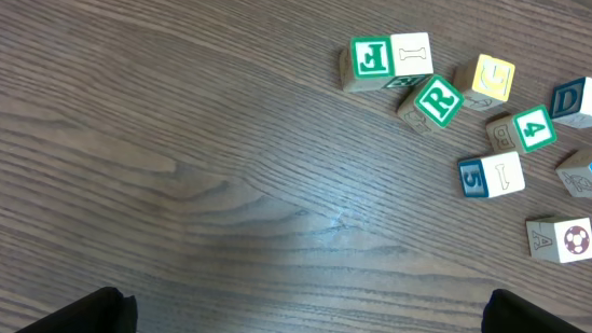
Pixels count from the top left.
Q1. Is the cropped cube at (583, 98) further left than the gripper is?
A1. no

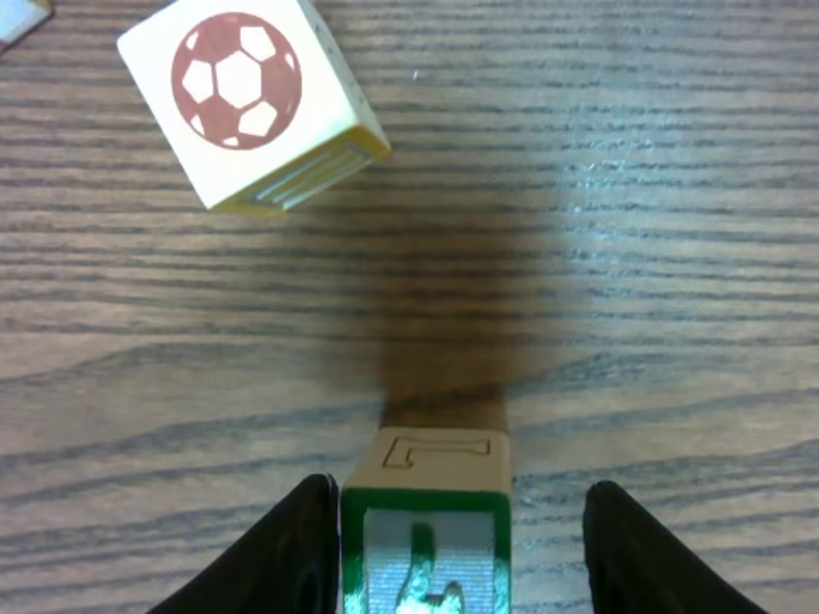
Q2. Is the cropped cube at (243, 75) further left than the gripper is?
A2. yes

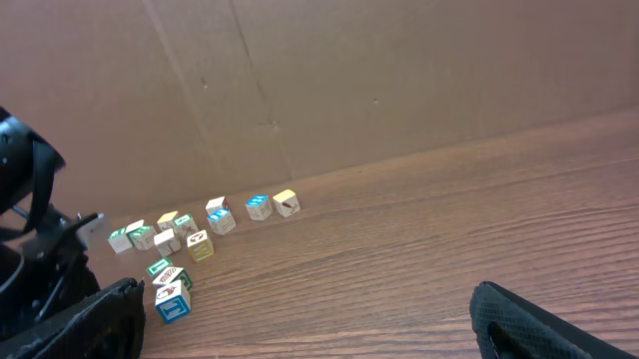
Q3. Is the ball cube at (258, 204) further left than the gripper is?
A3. yes

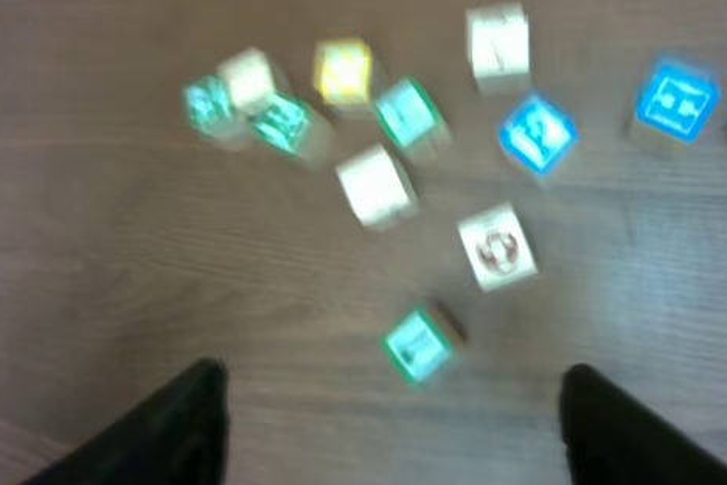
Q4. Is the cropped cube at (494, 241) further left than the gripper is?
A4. no

